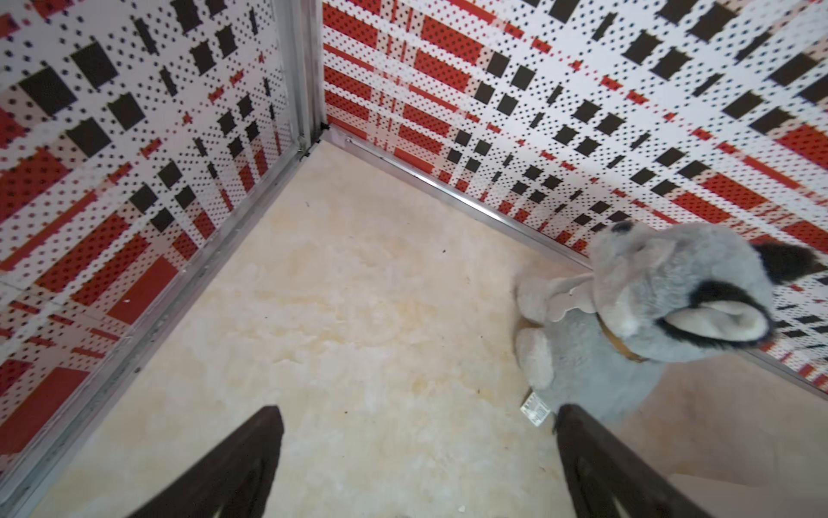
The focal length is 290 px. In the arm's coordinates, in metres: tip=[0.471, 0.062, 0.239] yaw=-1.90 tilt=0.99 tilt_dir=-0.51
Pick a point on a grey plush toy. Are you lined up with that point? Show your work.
Grey plush toy: at (650, 314)
Spot straight below the gripper: (359, 424)
Gap right in the image: about 0.195 m
Gap up in the image: about 0.068 m
Image right, in the arm's axes = (cos(yaw), sin(yaw)) = (cos(-1.90), sin(-1.90)) = (-0.323, -0.946)
Image up, in the arm's axes = (-sin(yaw), cos(yaw)) = (0.946, -0.323)
Move = gap right * image right + gap up * image up = 0.195 * (-0.323, -0.946) + 0.068 * (0.946, -0.323) = (0.001, -0.206) m
Goal = tip + move = (0.471, 0.062) + (0.001, -0.206) = (0.472, -0.144) m
Distance to move = sqrt(0.001^2 + (-0.206)^2) = 0.206 m
Lined up (within 0.02 m)? 0.206 >= 0.02, so no
